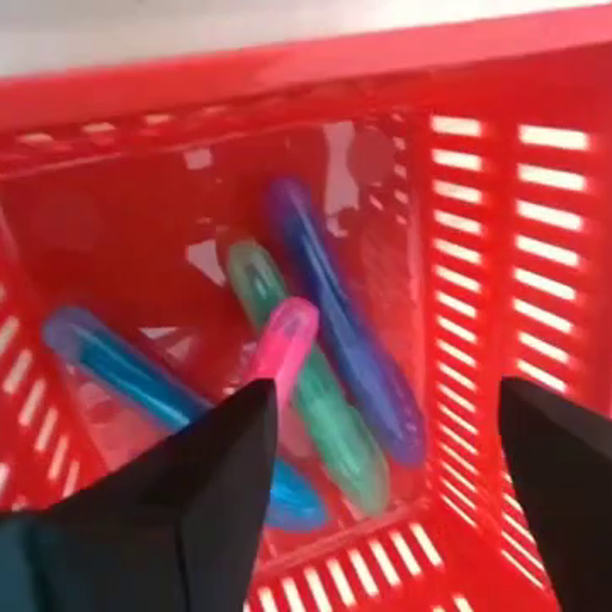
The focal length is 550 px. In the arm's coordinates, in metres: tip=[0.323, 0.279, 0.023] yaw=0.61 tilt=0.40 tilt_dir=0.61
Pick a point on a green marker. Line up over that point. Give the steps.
Green marker: at (311, 400)
Where the gripper would land: (345, 358)
Gap right in the image ≈ -0.010 m
Gap up in the image ≈ -0.008 m
Image right, in the arm's axes = (cos(yaw), sin(yaw)) = (cos(0.61), sin(0.61)) = (0.820, 0.573)
Image up, in the arm's axes = (-sin(yaw), cos(yaw)) = (-0.573, 0.820)
Move = gap right * image right + gap up * image up = -0.010 * (0.820, 0.573) + (-0.008) * (-0.573, 0.820) = (-0.004, -0.012) m
Target = tip + move = (0.323, 0.279) + (-0.004, -0.012) = (0.319, 0.267) m
Distance to move = sqrt((-0.004)^2 + (-0.012)^2) = 0.013 m
Already lined up (within 0.02 m)? 0.013 < 0.02, so yes
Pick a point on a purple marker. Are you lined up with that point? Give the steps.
Purple marker: at (339, 315)
Where the gripper would land: (345, 358)
Gap right in the image ≈ -0.002 m
Gap up in the image ≈ 0.011 m
Image right, in the arm's axes = (cos(yaw), sin(yaw)) = (cos(0.61), sin(0.61)) = (0.820, 0.573)
Image up, in the arm's axes = (-sin(yaw), cos(yaw)) = (-0.573, 0.820)
Move = gap right * image right + gap up * image up = -0.002 * (0.820, 0.573) + 0.011 * (-0.573, 0.820) = (-0.008, 0.008) m
Target = tip + move = (0.323, 0.279) + (-0.008, 0.008) = (0.315, 0.287) m
Distance to move = sqrt((-0.008)^2 + 0.008^2) = 0.011 m
Lined up (within 0.02 m)? 0.011 < 0.02, so yes
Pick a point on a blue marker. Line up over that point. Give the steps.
Blue marker: at (135, 400)
Where the gripper would land: (345, 358)
Gap right in the image ≈ -0.048 m
Gap up in the image ≈ -0.002 m
Image right, in the arm's axes = (cos(yaw), sin(yaw)) = (cos(0.61), sin(0.61)) = (0.820, 0.573)
Image up, in the arm's axes = (-sin(yaw), cos(yaw)) = (-0.573, 0.820)
Move = gap right * image right + gap up * image up = -0.048 * (0.820, 0.573) + (-0.002) * (-0.573, 0.820) = (-0.038, -0.029) m
Target = tip + move = (0.323, 0.279) + (-0.038, -0.029) = (0.285, 0.250) m
Distance to move = sqrt((-0.038)^2 + (-0.029)^2) = 0.048 m
Already lined up (within 0.02 m)? 0.048 >= 0.02, so no
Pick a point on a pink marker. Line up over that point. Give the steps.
Pink marker: at (288, 340)
Where the gripper would land: (345, 358)
Gap right in the image ≈ -0.017 m
Gap up in the image ≈ 0.011 m
Image right, in the arm's axes = (cos(yaw), sin(yaw)) = (cos(0.61), sin(0.61)) = (0.820, 0.573)
Image up, in the arm's axes = (-sin(yaw), cos(yaw)) = (-0.573, 0.820)
Move = gap right * image right + gap up * image up = -0.017 * (0.820, 0.573) + 0.011 * (-0.573, 0.820) = (-0.020, -0.001) m
Target = tip + move = (0.323, 0.279) + (-0.020, -0.001) = (0.303, 0.278) m
Distance to move = sqrt((-0.020)^2 + (-0.001)^2) = 0.02002 m
Already lined up (within 0.02 m)? 0.02002 >= 0.02, so no
